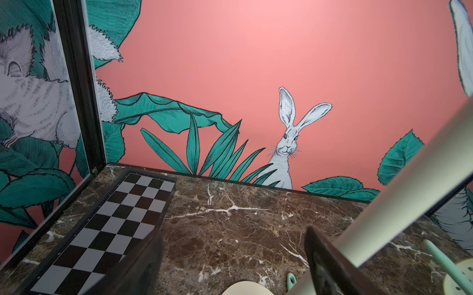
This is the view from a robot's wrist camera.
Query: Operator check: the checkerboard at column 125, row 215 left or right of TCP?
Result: left
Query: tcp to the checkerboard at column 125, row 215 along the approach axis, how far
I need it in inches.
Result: 6.3
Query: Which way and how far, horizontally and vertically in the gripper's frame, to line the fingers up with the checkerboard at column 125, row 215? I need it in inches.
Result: left: 7.9, down: 6.6
